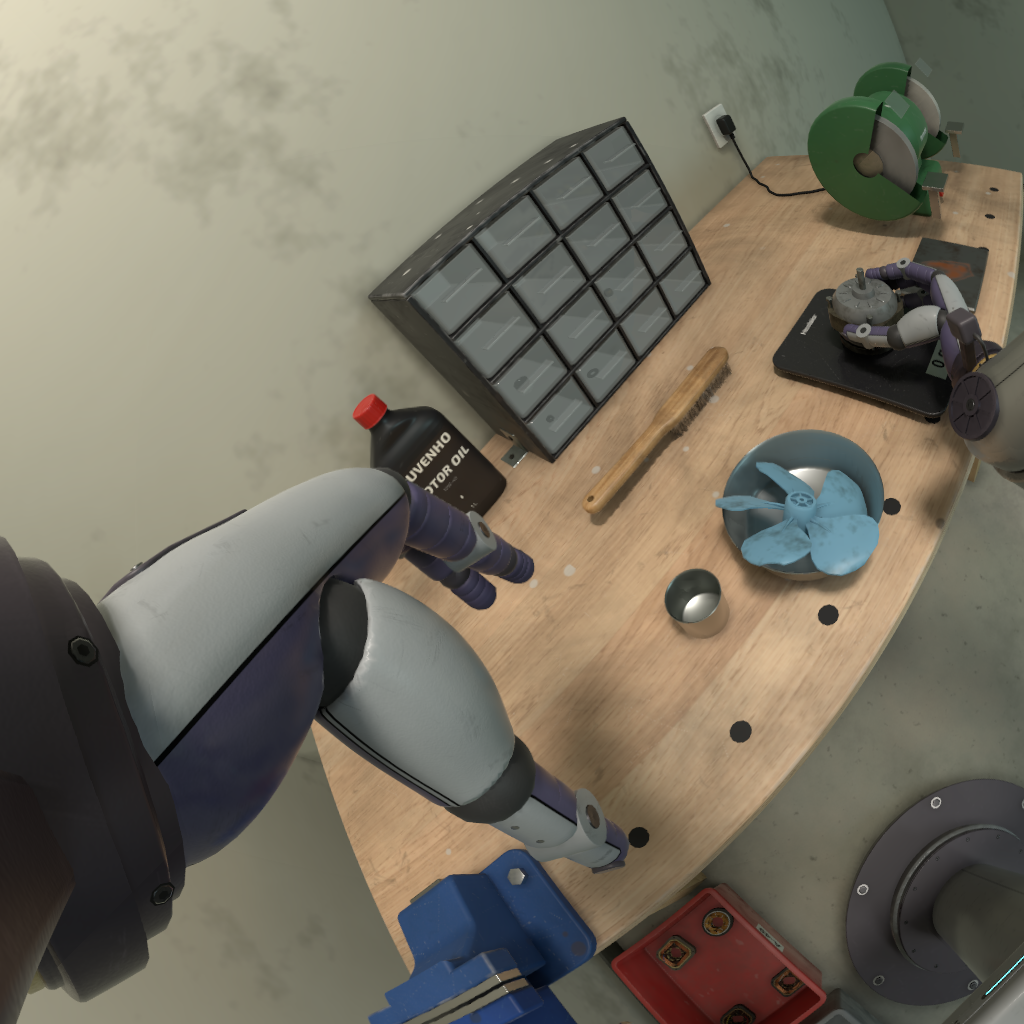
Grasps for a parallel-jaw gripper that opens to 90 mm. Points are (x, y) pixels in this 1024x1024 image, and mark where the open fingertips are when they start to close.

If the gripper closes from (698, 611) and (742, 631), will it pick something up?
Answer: Yes

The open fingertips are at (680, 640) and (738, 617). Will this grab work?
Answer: No

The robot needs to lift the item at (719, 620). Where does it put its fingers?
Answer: [[705, 600], [719, 654]]

